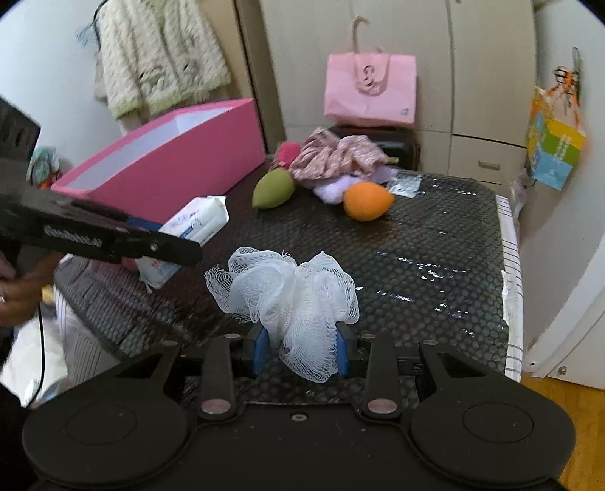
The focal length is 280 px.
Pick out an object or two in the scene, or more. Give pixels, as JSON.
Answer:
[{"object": "white mesh bath pouf", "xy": [291, 291]}]

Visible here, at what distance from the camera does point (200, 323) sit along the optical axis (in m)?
0.218

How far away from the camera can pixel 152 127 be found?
1.408ft

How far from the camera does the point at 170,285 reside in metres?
0.257

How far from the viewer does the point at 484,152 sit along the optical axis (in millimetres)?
873

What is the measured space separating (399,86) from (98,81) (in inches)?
58.98

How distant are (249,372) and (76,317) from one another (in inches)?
10.54

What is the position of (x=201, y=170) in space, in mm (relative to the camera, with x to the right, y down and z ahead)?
(-122, -116, 332)

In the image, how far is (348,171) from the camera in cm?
29.1

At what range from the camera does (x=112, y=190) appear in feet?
0.746

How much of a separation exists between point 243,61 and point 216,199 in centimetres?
123.0

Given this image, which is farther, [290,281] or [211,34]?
[211,34]

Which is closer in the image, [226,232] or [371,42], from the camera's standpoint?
[226,232]

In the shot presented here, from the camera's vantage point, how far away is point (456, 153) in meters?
0.930

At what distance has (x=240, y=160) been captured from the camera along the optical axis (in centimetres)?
39.2

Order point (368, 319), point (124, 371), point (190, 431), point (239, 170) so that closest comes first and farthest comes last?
point (190, 431) → point (124, 371) → point (368, 319) → point (239, 170)

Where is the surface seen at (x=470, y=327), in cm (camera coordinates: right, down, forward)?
(12.9, 4.9, 17.9)

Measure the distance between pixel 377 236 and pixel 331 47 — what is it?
94.6cm
